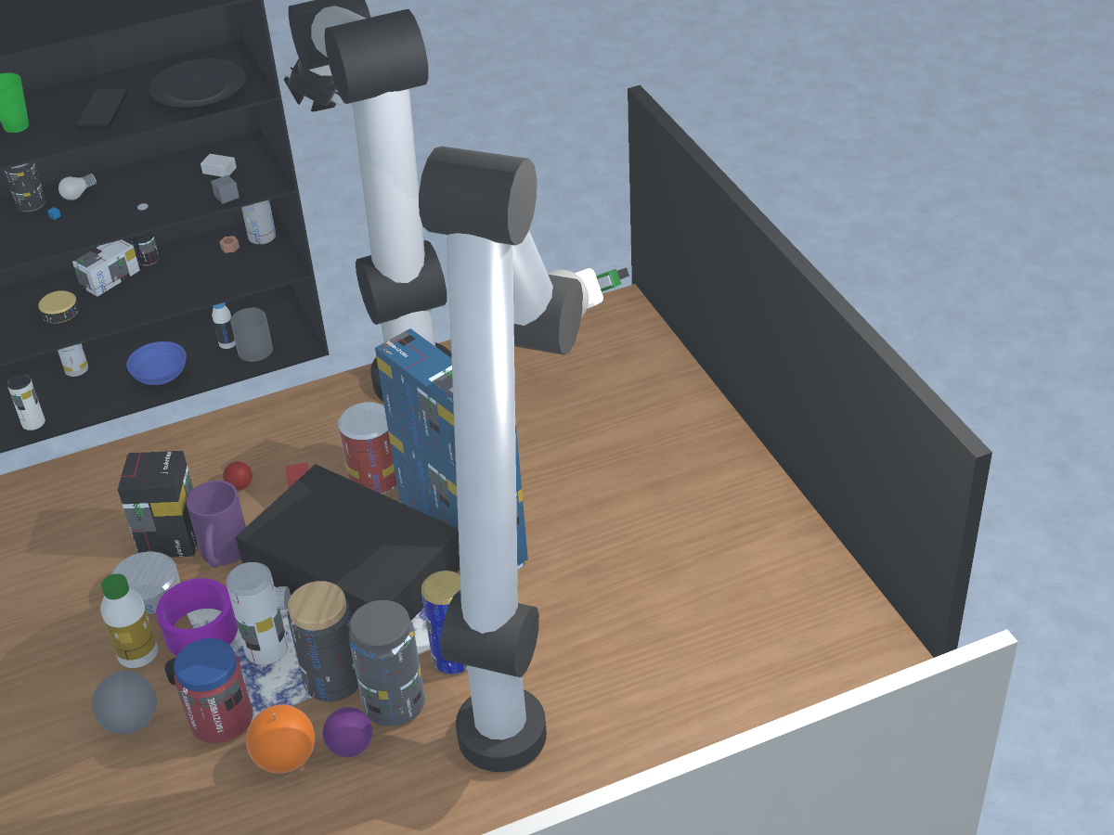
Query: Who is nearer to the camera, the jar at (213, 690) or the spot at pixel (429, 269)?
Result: the jar at (213, 690)
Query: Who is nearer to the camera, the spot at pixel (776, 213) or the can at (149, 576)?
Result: the can at (149, 576)
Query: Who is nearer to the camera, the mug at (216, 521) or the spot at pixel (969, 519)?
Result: the spot at pixel (969, 519)
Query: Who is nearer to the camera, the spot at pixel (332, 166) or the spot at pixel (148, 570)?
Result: the spot at pixel (148, 570)
